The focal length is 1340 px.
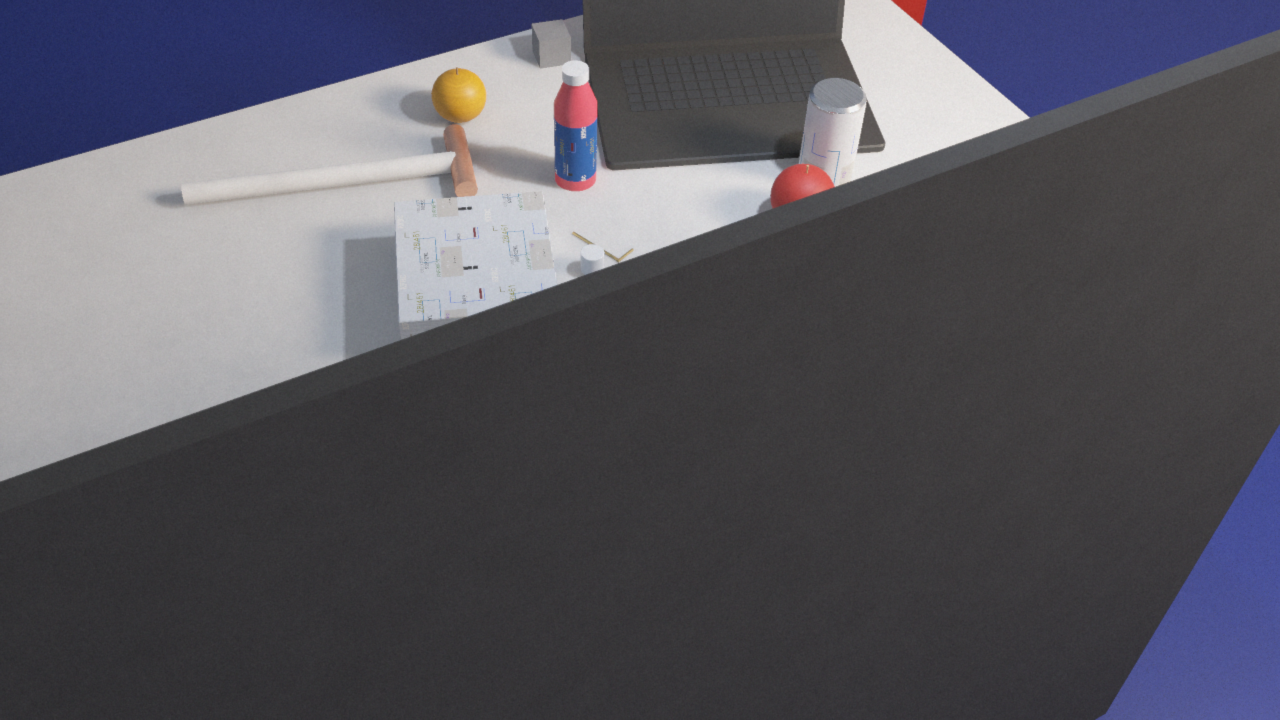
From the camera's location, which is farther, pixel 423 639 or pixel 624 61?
pixel 624 61

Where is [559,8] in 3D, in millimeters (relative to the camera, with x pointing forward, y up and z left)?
(3306, 870, 199)

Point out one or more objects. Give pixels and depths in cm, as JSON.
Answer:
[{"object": "box", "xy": [468, 256], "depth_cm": 142.7}, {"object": "block", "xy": [551, 43], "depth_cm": 173.8}]

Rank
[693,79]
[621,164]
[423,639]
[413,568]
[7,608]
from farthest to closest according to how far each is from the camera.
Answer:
[693,79]
[621,164]
[423,639]
[413,568]
[7,608]

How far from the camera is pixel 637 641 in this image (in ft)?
3.626

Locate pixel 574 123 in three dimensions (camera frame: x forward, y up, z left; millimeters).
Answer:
(1522, 269, 75)

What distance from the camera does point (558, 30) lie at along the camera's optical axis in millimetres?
1749

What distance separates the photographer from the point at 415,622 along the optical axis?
0.920 m

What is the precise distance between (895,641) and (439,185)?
29.17 inches

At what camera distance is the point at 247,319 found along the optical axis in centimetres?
143.7

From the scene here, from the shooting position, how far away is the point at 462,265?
1417 millimetres

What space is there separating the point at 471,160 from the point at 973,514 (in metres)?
0.730

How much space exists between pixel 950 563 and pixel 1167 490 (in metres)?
0.337

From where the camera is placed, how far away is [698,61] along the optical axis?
5.779 feet

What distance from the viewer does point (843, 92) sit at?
154.3 centimetres

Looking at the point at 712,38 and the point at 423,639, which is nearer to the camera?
the point at 423,639

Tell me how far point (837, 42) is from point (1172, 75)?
888 mm

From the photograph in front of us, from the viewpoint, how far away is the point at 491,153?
163.9 cm
